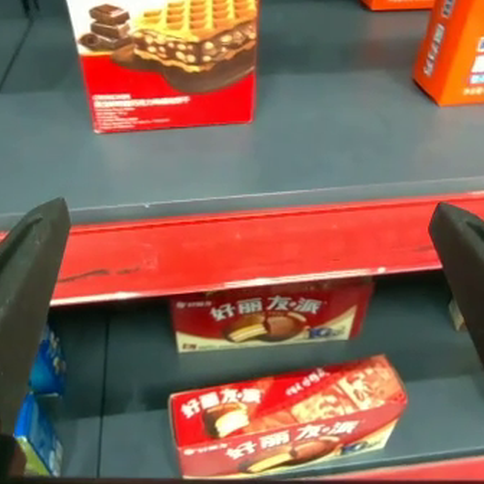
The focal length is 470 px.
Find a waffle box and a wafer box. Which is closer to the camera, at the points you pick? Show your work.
Waffle box: pixel (268, 425), depth: about 48.5 cm
Wafer box: pixel (162, 22), depth: about 26.7 cm
Comparison: 26.7 < 48.5
Answer: wafer box
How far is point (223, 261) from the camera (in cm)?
25.6
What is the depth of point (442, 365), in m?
0.666
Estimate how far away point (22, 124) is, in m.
0.306
